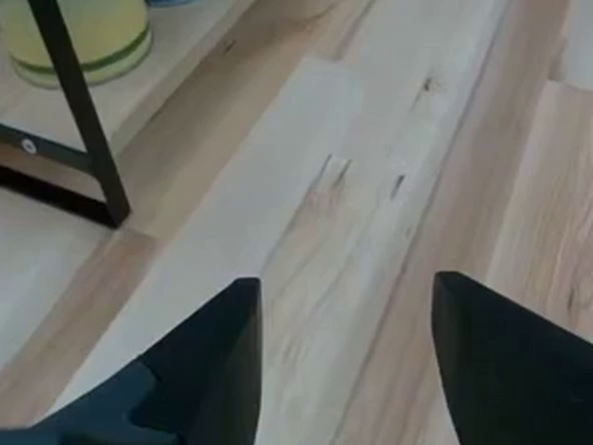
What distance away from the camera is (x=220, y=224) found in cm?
29.4

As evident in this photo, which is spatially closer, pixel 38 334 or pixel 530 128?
pixel 38 334

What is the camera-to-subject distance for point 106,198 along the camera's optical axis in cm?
27.9

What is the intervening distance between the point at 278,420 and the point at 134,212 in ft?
0.395

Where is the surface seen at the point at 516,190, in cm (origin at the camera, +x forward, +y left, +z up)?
(30.2, -10.2, 1.5)

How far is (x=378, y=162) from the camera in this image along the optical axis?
31.7cm

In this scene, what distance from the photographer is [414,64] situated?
365 millimetres

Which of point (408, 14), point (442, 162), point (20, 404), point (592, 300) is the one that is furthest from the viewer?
point (408, 14)

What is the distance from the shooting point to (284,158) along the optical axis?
31.9cm

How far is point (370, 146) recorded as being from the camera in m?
0.323

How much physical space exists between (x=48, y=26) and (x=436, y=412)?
0.190m

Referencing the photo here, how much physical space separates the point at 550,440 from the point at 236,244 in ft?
0.732

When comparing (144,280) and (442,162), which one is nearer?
(144,280)

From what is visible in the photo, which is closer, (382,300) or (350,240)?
(382,300)

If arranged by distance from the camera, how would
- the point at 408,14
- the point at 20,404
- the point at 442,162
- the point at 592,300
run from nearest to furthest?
the point at 20,404 → the point at 592,300 → the point at 442,162 → the point at 408,14

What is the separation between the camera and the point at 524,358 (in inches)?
2.94

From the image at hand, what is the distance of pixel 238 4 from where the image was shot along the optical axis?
0.334m

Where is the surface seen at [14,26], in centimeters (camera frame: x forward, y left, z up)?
(26.6, 11.9, 8.3)

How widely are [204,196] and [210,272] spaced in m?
0.044

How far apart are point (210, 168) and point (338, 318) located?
0.103 m

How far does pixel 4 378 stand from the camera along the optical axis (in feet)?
0.813

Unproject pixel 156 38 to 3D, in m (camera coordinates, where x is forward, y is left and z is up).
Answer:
(0.310, 0.068, 0.090)

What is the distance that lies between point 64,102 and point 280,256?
4.59 inches
